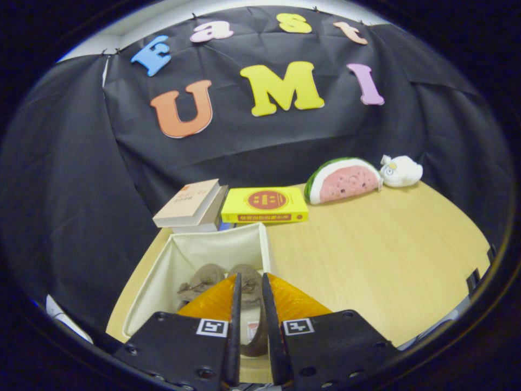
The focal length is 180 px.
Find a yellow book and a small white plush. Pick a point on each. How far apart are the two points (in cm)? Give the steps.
Yellow book: at (254, 204), depth ≈ 54.2 cm
Small white plush: at (401, 171), depth ≈ 48.9 cm
Difference in the image plane ≈ 58.3 cm
Depth difference = 54.2 − 48.9 = 5.3 cm
Total distance = √(difference in the image plane² + depth difference²) = √(58.3² + 5.3²) = 58.5 cm
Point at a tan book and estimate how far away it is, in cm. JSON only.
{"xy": [184, 209], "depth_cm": 49.8}
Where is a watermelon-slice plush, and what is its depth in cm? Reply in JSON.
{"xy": [345, 178], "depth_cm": 53.0}
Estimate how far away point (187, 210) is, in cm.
48.5
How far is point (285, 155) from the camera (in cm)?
80.9
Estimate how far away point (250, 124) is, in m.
0.743
